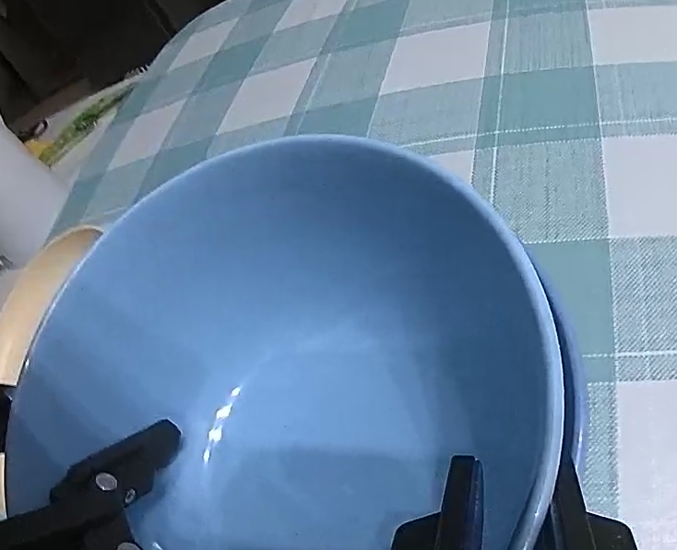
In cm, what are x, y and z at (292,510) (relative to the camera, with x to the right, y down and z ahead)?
(-2.0, 8.3, 19.1)

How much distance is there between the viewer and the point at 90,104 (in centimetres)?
94.7

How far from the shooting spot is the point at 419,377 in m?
0.19

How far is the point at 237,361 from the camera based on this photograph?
0.22 m

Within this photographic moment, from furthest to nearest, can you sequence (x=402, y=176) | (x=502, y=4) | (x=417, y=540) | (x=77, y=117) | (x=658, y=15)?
(x=77, y=117), (x=502, y=4), (x=658, y=15), (x=402, y=176), (x=417, y=540)

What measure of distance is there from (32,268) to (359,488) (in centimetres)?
34.7

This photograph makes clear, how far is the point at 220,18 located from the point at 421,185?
23.66 inches

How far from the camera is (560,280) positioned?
0.841 feet

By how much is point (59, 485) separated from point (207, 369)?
0.261 feet

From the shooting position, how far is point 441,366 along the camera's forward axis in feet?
0.60

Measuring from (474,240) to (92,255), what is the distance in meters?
0.13

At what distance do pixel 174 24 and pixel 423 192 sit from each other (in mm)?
1978

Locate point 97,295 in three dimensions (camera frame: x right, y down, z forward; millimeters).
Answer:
(-88, 5, 191)

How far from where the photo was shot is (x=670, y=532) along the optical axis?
0.17m

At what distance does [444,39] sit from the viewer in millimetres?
414

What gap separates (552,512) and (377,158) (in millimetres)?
113

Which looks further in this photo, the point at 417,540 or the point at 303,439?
the point at 303,439

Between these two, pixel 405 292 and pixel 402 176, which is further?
pixel 405 292

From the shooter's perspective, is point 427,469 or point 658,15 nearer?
point 427,469

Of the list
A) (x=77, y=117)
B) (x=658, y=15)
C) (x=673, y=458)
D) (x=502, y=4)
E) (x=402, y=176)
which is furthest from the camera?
(x=77, y=117)

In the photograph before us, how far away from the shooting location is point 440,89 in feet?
1.24

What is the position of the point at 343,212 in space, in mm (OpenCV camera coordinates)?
(1, -21, 190)

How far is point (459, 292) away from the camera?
16.9 centimetres
